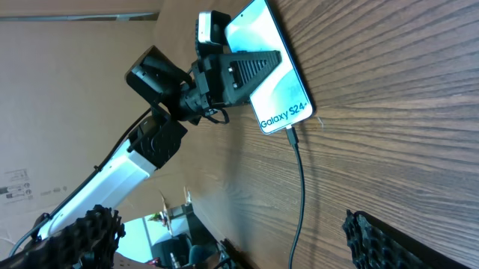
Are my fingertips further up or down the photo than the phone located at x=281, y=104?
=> Down
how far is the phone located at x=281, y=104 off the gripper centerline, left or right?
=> Right 0.051 meters
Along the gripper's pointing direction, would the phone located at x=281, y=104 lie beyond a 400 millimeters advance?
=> No
